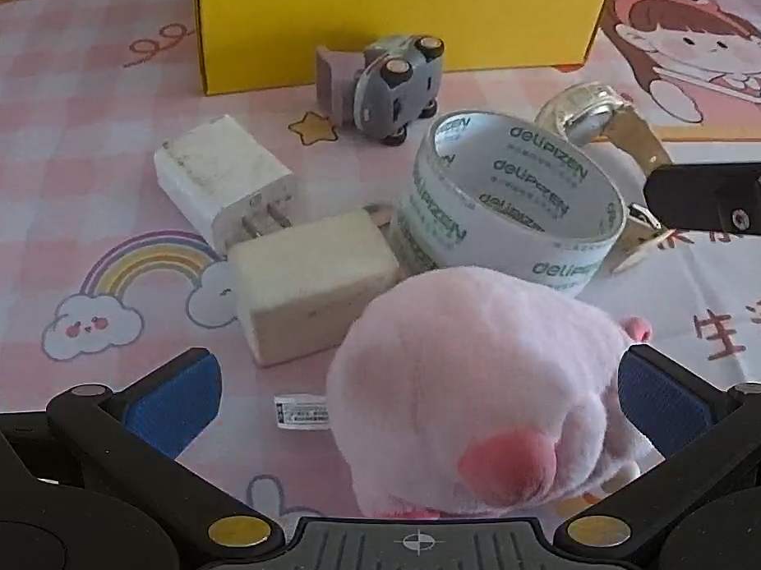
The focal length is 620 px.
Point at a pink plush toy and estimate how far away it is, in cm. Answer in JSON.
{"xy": [472, 388], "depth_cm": 13.4}
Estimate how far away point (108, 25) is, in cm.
35.0
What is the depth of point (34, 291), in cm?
21.4
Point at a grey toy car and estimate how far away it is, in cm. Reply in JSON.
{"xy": [376, 90], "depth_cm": 27.7}
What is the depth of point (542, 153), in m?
0.260
